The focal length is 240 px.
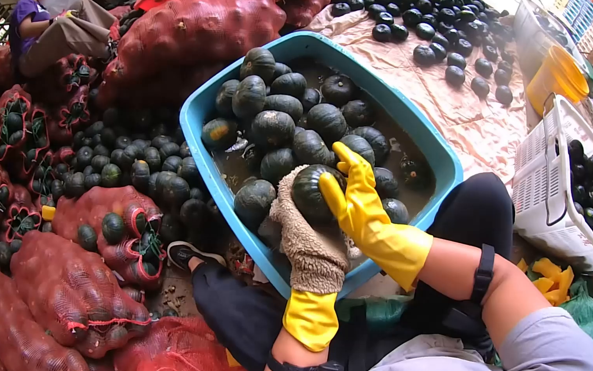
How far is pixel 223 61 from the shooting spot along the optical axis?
87.6 centimetres

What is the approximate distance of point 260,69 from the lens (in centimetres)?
52.9

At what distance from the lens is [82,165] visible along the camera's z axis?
2.299 feet

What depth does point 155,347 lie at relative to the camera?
0.542m

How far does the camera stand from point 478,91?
0.753 metres

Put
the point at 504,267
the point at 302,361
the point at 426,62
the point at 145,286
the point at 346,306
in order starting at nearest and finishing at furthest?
the point at 504,267
the point at 302,361
the point at 346,306
the point at 145,286
the point at 426,62

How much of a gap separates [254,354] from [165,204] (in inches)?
23.56

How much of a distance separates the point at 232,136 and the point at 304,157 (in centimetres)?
23.7

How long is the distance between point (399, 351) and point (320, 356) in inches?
5.15

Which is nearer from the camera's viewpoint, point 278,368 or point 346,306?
point 278,368

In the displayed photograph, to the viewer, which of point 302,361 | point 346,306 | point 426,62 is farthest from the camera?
point 426,62

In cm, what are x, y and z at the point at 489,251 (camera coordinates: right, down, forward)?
(27.1, 8.9, 24.6)

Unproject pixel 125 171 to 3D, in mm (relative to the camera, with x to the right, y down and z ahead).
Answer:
(-641, -61, 732)

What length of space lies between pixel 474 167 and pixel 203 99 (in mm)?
894

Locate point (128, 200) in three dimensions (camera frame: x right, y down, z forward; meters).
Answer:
(-0.577, 0.046, 0.677)

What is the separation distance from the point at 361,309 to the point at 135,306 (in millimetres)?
652

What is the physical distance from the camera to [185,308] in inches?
27.45

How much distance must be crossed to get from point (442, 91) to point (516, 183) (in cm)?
47.2

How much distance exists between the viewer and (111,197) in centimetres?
66.8

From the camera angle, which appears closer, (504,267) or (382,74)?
(504,267)

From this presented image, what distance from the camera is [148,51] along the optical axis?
66.9 centimetres

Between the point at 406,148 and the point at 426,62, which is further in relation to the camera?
the point at 426,62

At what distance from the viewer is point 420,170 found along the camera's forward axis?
1.637ft
